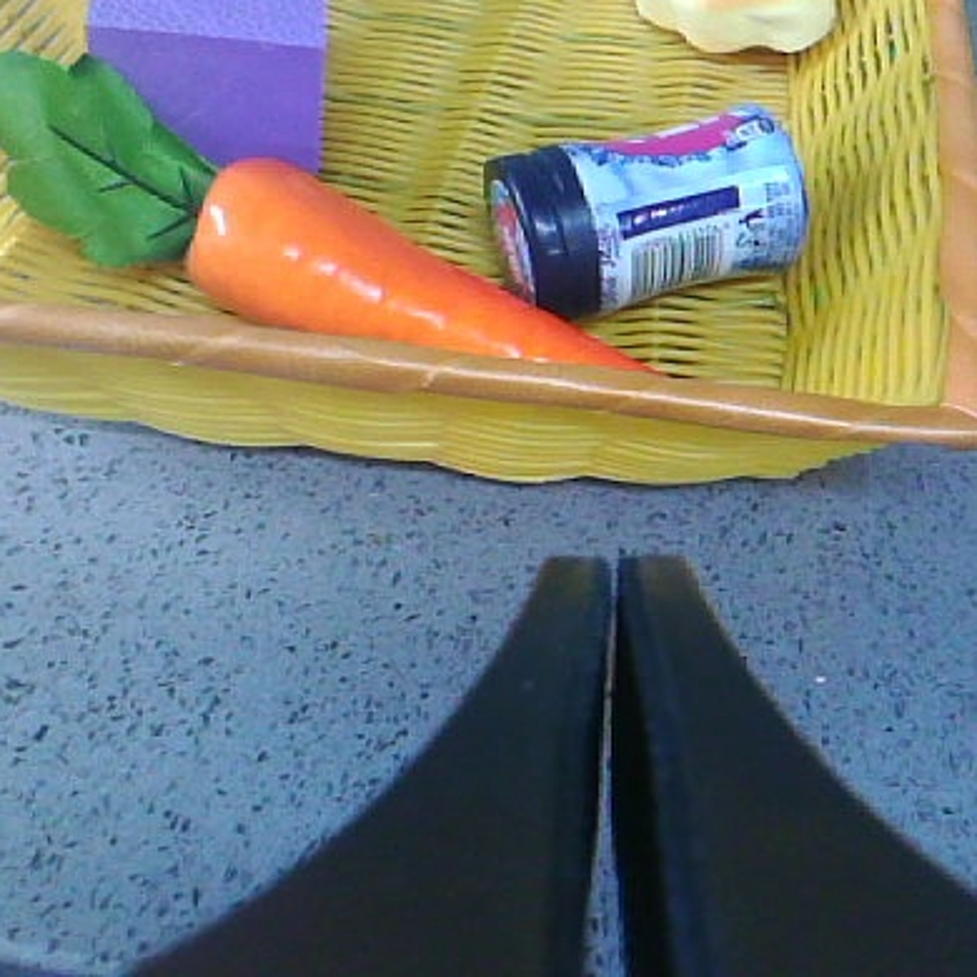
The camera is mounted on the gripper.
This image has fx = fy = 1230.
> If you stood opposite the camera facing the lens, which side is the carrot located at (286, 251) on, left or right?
Right.
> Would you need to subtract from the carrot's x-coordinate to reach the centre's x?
No.
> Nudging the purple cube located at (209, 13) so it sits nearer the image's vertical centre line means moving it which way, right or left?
Right.
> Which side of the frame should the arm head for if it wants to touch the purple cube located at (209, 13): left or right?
Left.
